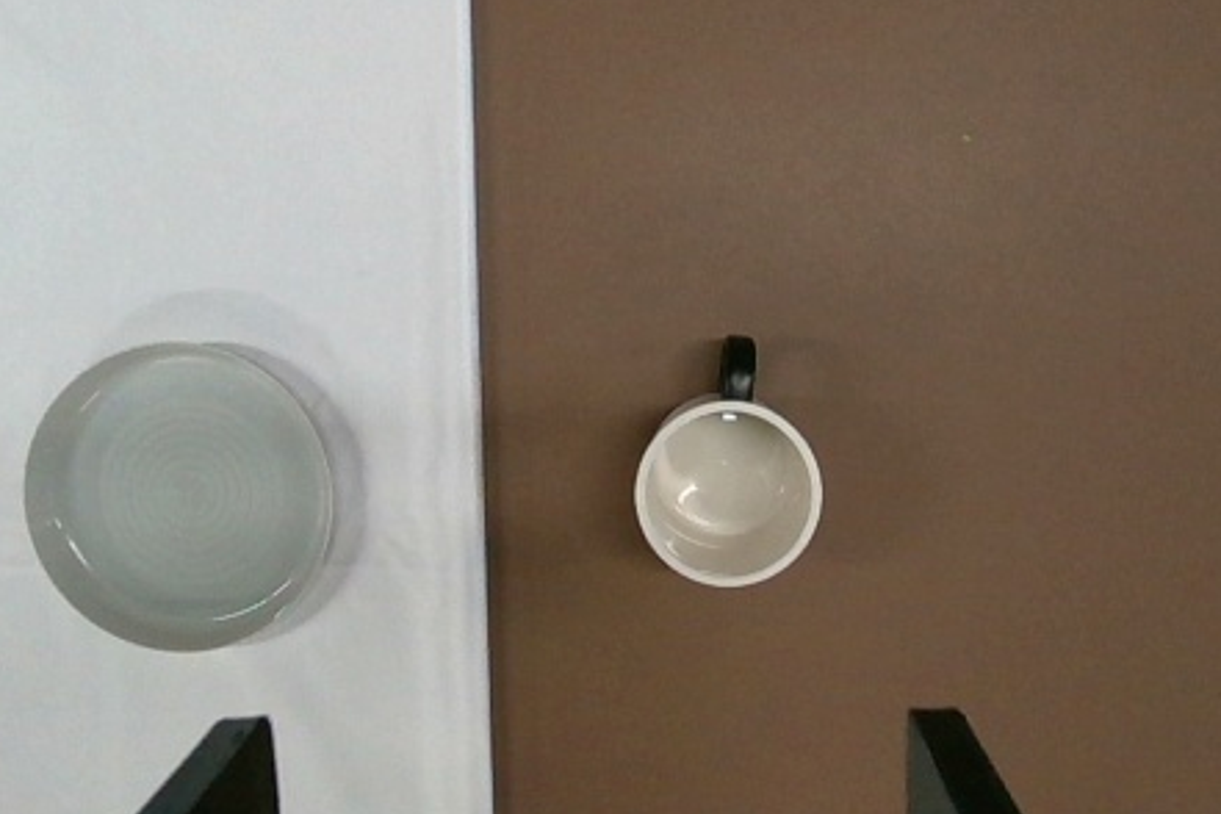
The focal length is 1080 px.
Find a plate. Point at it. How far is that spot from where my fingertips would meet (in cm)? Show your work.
Where the fingertips would meet: at (592, 732), depth ≈ 16.4 cm
Plate: at (178, 491), depth ≈ 63.7 cm
Forward = object depth - fingertip depth = 63.7 - 16.4 = 47.3 cm
Right of the fingertips ≈ -27.9 cm
Down from the fingertips ≈ 2.9 cm
Straight-line distance = √(forward² + right² + down²) = √(47.3² + (-27.9)² + 2.9²) = 55.0 cm
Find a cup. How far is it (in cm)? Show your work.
Pixel: (726, 491)
Opposite edges: (640, 516), (796, 432)
Span in the image = √((796 - 640)² + (516 - 432)²) = 177 px
Real span ≈ 10.0 cm
Depth = focal length × real span / span in the image = 1080 × 10.0 / 177 = 61.0 cm
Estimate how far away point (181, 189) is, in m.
0.631
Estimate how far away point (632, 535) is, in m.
0.636
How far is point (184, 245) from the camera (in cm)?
63.3
